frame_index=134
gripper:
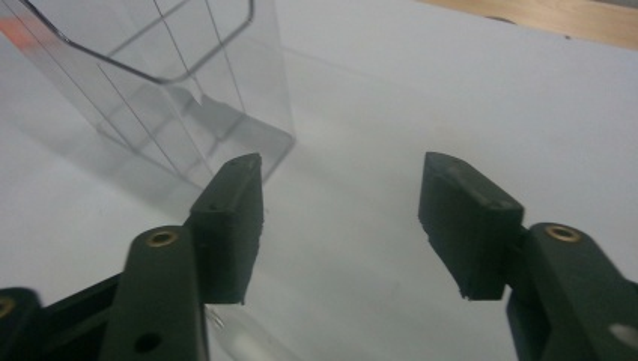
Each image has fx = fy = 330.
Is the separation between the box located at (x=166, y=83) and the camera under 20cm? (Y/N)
Y
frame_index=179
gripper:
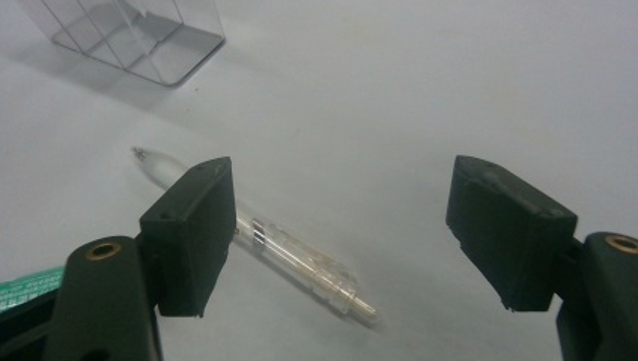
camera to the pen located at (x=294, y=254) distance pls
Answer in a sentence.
By my estimate, the pen located at (x=294, y=254) is 14.5cm from the camera.
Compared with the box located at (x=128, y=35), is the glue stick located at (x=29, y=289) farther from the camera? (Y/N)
N
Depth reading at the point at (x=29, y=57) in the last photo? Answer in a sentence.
The point at (x=29, y=57) in the last photo appears at a camera distance of 23.5cm.
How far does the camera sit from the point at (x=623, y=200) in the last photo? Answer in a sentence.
Seen from the camera, the point at (x=623, y=200) in the last photo lies at a depth of 14.9cm.
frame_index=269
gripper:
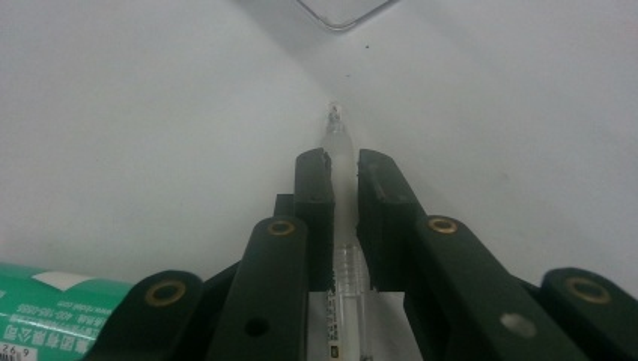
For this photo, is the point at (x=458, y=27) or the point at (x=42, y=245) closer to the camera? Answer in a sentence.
The nearer to the camera, of the point at (x=458, y=27) and the point at (x=42, y=245), is the point at (x=42, y=245).
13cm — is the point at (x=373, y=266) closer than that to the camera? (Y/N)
Y
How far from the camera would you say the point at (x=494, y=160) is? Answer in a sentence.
The camera is separated from the point at (x=494, y=160) by 11.8cm.
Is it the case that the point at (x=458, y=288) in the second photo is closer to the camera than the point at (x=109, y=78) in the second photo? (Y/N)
Y
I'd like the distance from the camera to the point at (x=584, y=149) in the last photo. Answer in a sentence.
The depth of the point at (x=584, y=149) in the last photo is 11.9cm.
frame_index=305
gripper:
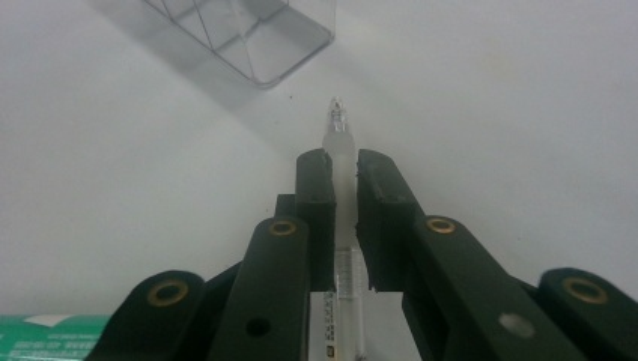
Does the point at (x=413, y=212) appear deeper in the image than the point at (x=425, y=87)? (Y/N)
N
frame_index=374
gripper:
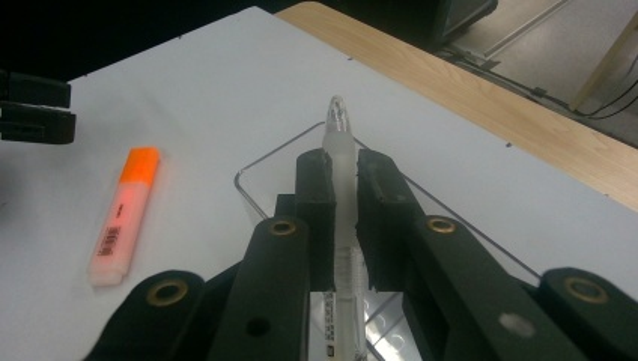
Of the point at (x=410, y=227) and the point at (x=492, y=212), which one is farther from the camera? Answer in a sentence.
Of the point at (x=492, y=212) and the point at (x=410, y=227), the one with the larger depth is the point at (x=492, y=212).
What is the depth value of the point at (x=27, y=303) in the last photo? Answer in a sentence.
The distance between the lens and the point at (x=27, y=303) in the last photo is 22.3cm.
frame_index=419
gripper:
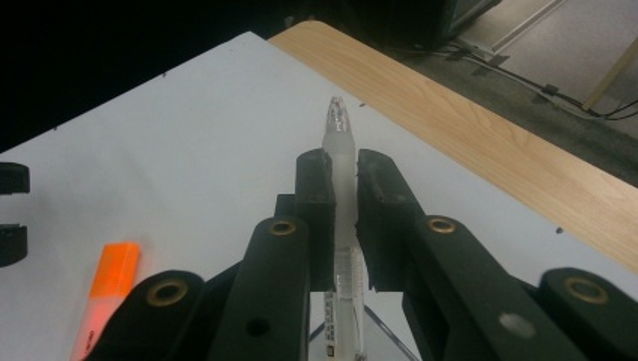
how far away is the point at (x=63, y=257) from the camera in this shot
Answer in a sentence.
From the lens, the point at (x=63, y=257) is about 25.2cm away.
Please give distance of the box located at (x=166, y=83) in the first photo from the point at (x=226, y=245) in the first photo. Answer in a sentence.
The point at (x=226, y=245) in the first photo lies at a distance from the box located at (x=166, y=83) in the first photo of about 6.2cm.
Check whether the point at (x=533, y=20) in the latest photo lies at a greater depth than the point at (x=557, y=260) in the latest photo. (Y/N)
Y
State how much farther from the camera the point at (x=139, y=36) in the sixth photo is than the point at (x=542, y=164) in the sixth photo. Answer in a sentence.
From the camera, the point at (x=139, y=36) in the sixth photo is more distant than the point at (x=542, y=164) in the sixth photo by 18.7cm.
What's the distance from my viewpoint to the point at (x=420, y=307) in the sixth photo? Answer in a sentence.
The estimated depth of the point at (x=420, y=307) in the sixth photo from the camera is 7.1cm.
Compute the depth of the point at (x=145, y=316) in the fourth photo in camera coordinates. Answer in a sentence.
From where the picture was taken, the point at (x=145, y=316) in the fourth photo is about 5.3cm away.
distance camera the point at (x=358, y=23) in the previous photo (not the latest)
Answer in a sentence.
The range from the camera to the point at (x=358, y=23) in the previous photo (not the latest) is 48.5cm.
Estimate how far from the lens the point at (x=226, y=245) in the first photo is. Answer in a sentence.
The z-distance from the camera to the point at (x=226, y=245) in the first photo is 7.5cm.
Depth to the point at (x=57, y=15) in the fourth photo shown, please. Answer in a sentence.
The distance from the camera to the point at (x=57, y=15) in the fourth photo shown is 20.7cm.
